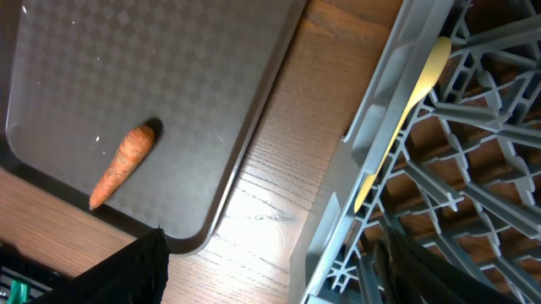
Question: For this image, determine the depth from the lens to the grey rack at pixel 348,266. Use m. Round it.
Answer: 0.27 meters

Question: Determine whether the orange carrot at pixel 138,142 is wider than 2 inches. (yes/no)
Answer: no

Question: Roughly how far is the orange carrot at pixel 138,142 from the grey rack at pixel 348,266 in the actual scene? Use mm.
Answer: 243 millimeters

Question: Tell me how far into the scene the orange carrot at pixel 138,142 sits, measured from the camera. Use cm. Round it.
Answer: 27 centimeters

